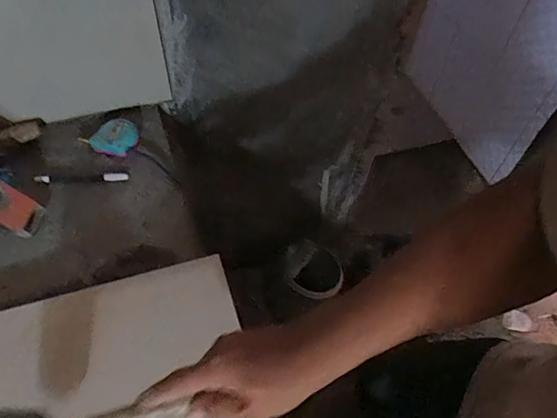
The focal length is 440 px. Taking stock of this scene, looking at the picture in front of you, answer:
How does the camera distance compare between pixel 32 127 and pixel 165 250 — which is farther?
pixel 32 127

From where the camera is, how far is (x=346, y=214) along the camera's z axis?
1269 mm

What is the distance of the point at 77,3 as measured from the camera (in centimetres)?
65.8

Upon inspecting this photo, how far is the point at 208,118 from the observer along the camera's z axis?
0.896 metres

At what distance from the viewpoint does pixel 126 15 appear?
0.677 metres

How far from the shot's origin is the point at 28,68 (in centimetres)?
70.8

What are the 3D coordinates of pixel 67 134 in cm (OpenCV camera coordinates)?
(-36.1, -12.6, 75.4)

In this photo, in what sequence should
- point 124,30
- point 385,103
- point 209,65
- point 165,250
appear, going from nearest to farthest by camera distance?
point 165,250 < point 124,30 < point 209,65 < point 385,103

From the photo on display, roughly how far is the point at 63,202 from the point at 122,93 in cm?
22.1

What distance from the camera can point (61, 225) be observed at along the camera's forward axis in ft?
2.182

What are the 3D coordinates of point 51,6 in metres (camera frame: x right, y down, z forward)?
(-0.337, -0.302, 0.657)

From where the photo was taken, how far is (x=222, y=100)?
0.874m

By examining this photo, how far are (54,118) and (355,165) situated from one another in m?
0.709

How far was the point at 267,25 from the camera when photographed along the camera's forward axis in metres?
0.764

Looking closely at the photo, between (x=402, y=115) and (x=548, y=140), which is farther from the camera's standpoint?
(x=402, y=115)

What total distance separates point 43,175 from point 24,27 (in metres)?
0.225

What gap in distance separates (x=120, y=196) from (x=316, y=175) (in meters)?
0.585

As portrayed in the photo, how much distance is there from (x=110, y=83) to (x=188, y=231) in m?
0.317

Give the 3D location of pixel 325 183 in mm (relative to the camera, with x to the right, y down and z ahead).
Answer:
(124, -68, 1179)

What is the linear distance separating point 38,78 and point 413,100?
746 millimetres

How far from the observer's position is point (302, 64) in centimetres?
91.6

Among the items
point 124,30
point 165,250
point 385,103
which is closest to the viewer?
point 165,250

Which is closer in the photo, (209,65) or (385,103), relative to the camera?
(209,65)
